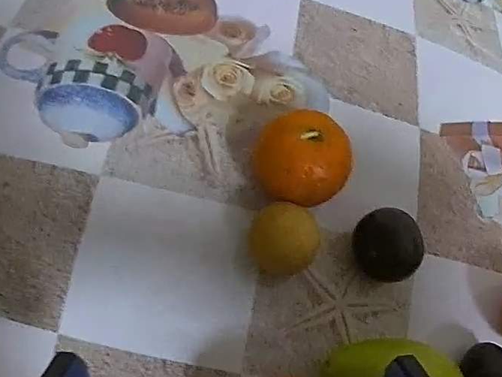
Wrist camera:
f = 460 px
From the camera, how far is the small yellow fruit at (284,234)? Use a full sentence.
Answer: From where the picture was taken, the small yellow fruit at (284,234) is about 6.1 inches away.
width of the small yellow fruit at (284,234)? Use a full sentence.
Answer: The width across the small yellow fruit at (284,234) works out to 1.0 inches.
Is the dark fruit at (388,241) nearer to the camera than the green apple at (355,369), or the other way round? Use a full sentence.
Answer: The green apple at (355,369) and the dark fruit at (388,241) differ in depth, and the closer of them is the green apple.
